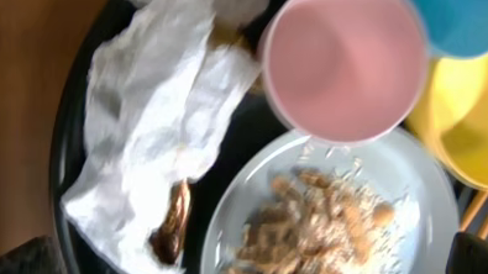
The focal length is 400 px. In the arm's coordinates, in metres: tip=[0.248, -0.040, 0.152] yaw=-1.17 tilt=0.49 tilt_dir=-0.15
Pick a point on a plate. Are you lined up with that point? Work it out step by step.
Plate: at (388, 164)
Where the gripper would land: (197, 174)
Error right in the image: about 0.141 m
Error up in the image: about -0.008 m (measured parallel to the ground, though from here the point appears above the landing spot)
Image right, in the arm's axes = (cos(yaw), sin(yaw)) = (cos(-1.17), sin(-1.17)) = (0.390, -0.921)
Image up, in the arm's axes = (-sin(yaw), cos(yaw)) = (0.921, 0.390)
Move = error right * image right + error up * image up = 0.141 * (0.390, -0.921) + (-0.008) * (0.921, 0.390) = (0.048, -0.133) m
Target = tip + move = (0.248, -0.040) + (0.048, -0.133) = (0.296, -0.173) m
Length of the move = sqrt(0.048^2 + (-0.133)^2) = 0.141 m
Lined up (within 0.02 m)? 0.141 >= 0.02, so no
